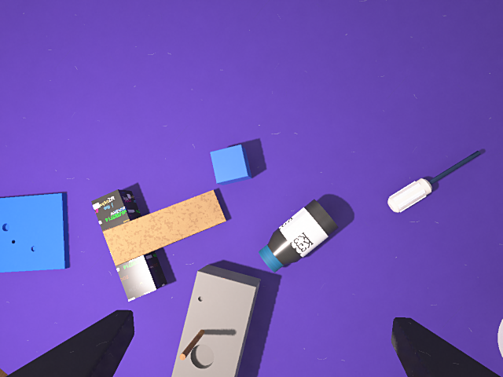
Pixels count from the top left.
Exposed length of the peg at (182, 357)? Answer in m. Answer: ~0.070m
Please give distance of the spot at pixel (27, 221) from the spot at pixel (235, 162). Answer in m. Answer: ~0.279m
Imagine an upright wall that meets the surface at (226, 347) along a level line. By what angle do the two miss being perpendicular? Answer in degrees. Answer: ~0°
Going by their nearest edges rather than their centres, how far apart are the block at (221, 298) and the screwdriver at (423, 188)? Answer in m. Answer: ~0.171m
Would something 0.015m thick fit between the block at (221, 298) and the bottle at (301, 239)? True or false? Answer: true
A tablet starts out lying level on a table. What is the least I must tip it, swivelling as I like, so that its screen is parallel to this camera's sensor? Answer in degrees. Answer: ~8°
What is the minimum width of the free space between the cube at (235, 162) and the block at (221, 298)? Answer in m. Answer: ~0.097m
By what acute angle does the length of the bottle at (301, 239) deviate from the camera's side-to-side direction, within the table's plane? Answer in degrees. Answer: ~39°
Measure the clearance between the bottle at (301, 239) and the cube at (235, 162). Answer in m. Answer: ~0.066m
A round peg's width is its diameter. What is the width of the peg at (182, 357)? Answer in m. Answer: ~0.006m
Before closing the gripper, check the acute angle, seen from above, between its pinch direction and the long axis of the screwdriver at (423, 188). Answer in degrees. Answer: ~33°
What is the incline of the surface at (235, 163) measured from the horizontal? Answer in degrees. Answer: ~0°
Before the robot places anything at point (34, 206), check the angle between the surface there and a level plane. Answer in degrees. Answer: ~0°
